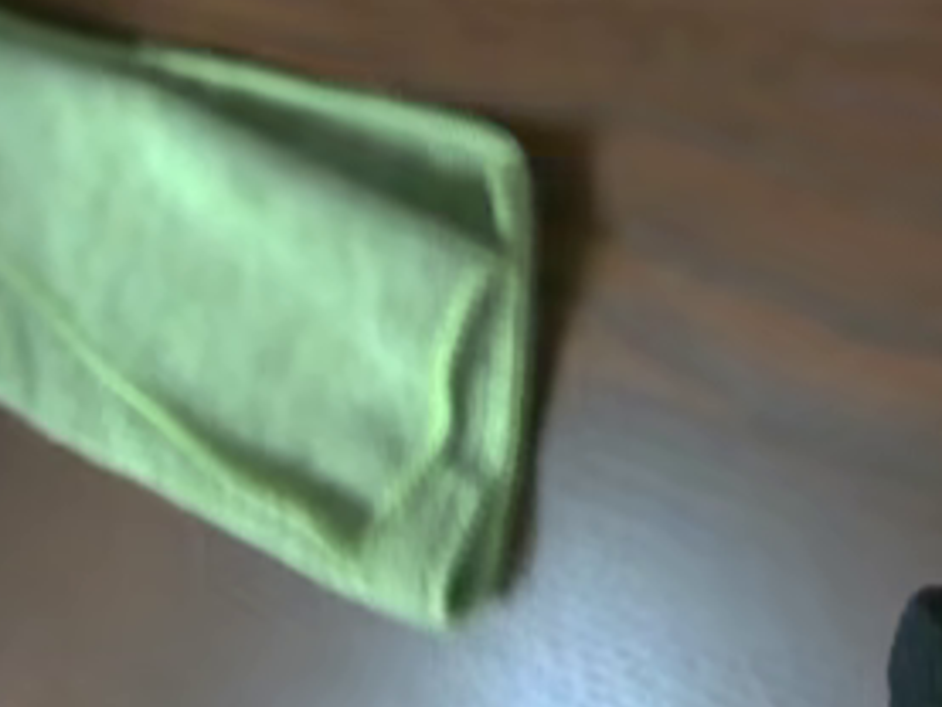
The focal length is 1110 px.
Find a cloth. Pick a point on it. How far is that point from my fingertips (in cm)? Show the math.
Where the fingertips would meet: at (416, 679), depth ≈ 9.5 cm
Cloth: at (192, 246), depth ≈ 30.0 cm
Ahead = object depth − fingertip depth = 30.0 − 9.5 = 20.5 cm
Right of the fingertips ≈ -6.1 cm
Down from the fingertips ≈ -4.2 cm
Distance = √(ahead² + right² + down²) = √(20.5² + (-6.1)² + (-4.2)²) = 21.8 cm
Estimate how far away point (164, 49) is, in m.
0.32
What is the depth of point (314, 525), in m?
0.27
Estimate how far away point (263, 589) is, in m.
0.29
